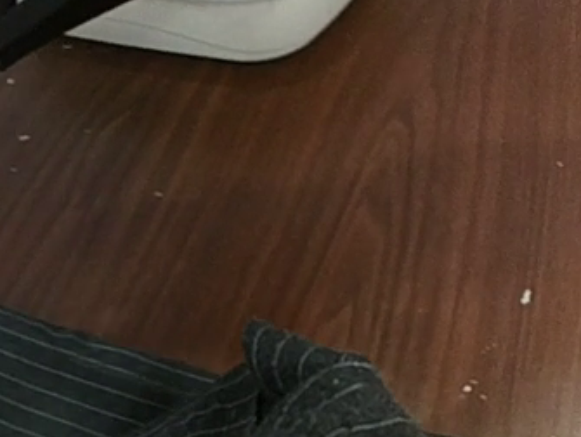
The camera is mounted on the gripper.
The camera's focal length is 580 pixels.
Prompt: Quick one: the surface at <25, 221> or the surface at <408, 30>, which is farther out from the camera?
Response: surface at <408, 30>

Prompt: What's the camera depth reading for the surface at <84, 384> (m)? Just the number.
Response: 0.27

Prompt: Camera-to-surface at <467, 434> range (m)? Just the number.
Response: 0.25

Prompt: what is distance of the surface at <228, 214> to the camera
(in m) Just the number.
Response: 0.34

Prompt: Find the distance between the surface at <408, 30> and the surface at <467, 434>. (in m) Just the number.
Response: 0.31

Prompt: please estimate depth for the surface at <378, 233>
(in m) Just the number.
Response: 0.32

